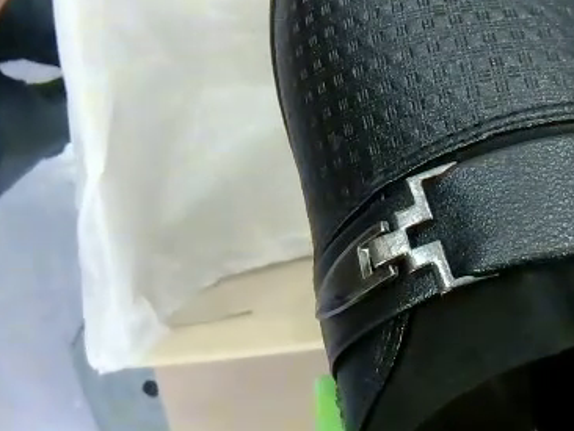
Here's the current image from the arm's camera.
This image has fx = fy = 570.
Question: Point (199, 157) — depth in centimetres? Number only.
Answer: 35.6

Question: What depth does the camera see point (237, 52) at in centimetres? Number only.
Answer: 34.3

Question: what's the real distance point (10, 334) to point (74, 264)
In centimetres, please. Number only.
Answer: 30.1

